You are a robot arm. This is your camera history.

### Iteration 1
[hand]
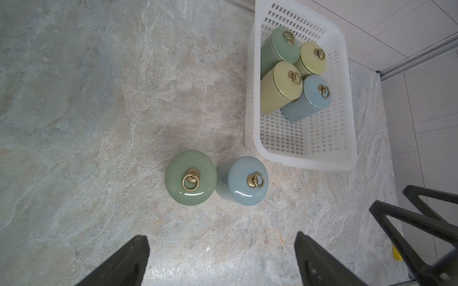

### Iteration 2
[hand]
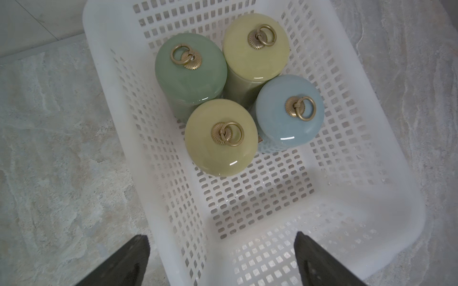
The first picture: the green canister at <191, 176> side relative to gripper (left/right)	left
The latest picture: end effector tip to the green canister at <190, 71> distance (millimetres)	151
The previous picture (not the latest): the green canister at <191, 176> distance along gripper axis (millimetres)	125
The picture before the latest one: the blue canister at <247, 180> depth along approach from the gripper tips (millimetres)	152
